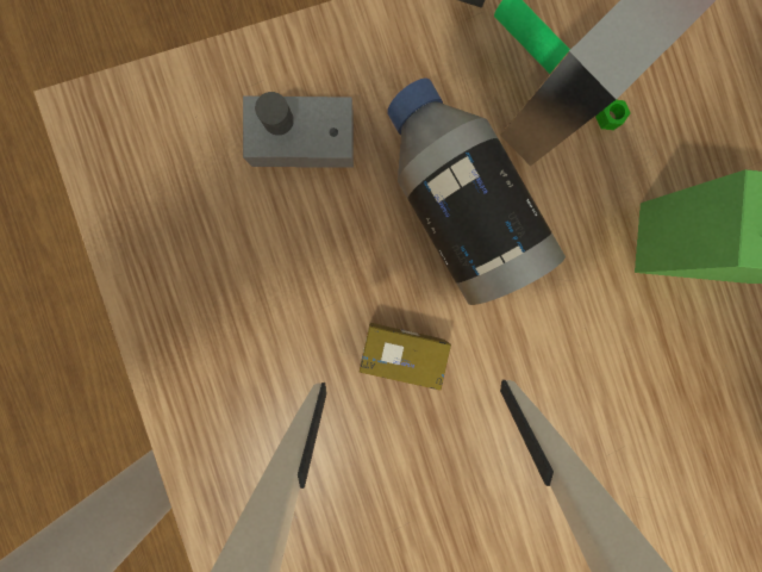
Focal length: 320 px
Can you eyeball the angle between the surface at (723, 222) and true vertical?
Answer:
0°
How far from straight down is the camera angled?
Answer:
2°
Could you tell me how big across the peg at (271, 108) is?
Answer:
0.02 m
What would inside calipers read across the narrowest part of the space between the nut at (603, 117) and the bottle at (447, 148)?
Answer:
0.09 m
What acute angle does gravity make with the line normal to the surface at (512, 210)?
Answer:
11°
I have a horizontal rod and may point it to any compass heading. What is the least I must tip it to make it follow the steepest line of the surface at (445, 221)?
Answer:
52°
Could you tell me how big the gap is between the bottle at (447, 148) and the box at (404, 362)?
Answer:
0.03 m
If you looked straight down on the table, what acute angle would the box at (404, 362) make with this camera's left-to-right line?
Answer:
13°
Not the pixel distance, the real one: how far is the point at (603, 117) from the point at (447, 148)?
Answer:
0.14 m
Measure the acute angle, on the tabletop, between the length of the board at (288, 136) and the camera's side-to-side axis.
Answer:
0°
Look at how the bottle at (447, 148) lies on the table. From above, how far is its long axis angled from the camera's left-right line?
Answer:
60°
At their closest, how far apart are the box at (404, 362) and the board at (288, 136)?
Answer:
0.11 m
